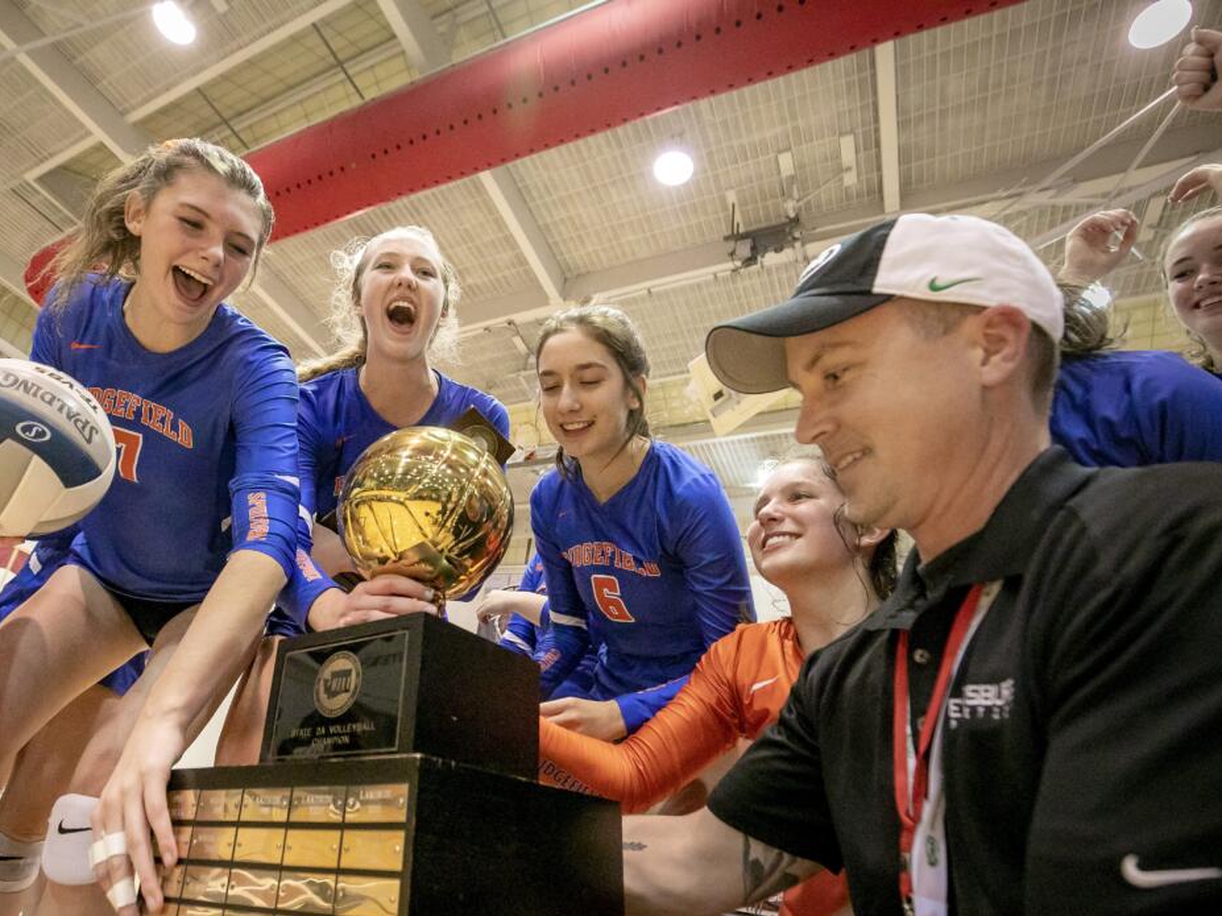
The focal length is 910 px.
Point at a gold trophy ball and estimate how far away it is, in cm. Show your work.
Position in the image: (426, 510)
Edge pixels: (346, 479), (508, 537)
Span in pixels = sqrt((508 - 346)**2 + (537 - 479)**2) = 172 px
Physical span ~ 18.6 cm
Distance from the camera = focal length * physical span / span in pixels = 910 * 18.6 / 172 = 98.4 cm
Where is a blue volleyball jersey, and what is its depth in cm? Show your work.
Position in the image: (182, 444)
Edge pixels: (121, 280), (218, 575)
Span in pixels = sqrt((218 - 121)**2 + (575 - 280)**2) = 311 px
Physical span ~ 44.5 cm
Distance from the camera = focal length * physical span / span in pixels = 910 * 44.5 / 311 = 130.2 cm
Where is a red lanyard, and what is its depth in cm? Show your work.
Position in the image: (930, 726)
Edge pixels: (901, 894), (974, 584)
Span in pixels = sqrt((974 - 901)**2 + (894 - 584)**2) = 318 px
Physical span ~ 25.6 cm
Distance from the camera = focal length * physical span / span in pixels = 910 * 25.6 / 318 = 73.3 cm
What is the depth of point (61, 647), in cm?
120.9
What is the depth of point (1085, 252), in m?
1.55
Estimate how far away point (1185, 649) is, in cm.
56.0
